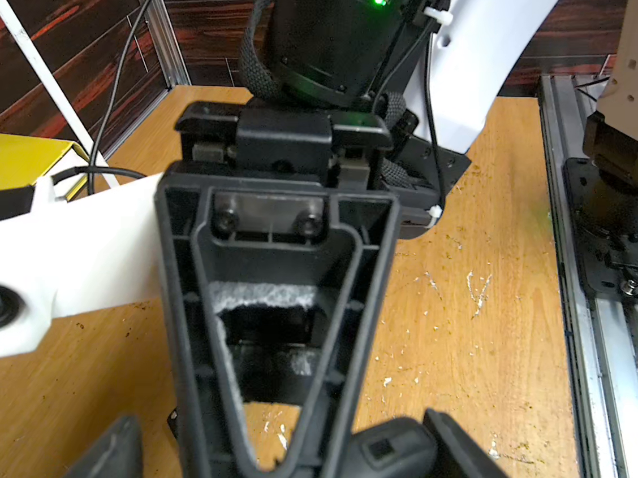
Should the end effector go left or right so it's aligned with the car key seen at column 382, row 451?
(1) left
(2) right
(2) right
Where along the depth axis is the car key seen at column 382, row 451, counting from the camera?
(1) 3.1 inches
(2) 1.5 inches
(1) 3.1 inches
